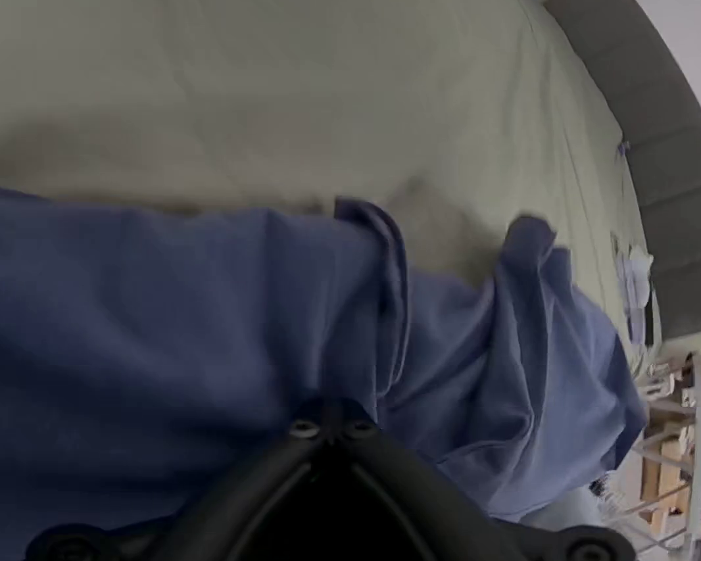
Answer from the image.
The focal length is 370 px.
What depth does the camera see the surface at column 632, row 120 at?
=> It's roughly 72.7 cm from the lens.
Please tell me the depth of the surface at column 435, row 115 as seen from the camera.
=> Depth: 23.6 cm.
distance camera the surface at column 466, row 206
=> About 23.3 cm from the camera.
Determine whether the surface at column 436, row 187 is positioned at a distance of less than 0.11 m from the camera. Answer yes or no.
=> No.
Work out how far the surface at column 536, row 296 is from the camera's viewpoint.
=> Around 17.2 cm.
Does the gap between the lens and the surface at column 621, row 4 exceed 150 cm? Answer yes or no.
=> No.
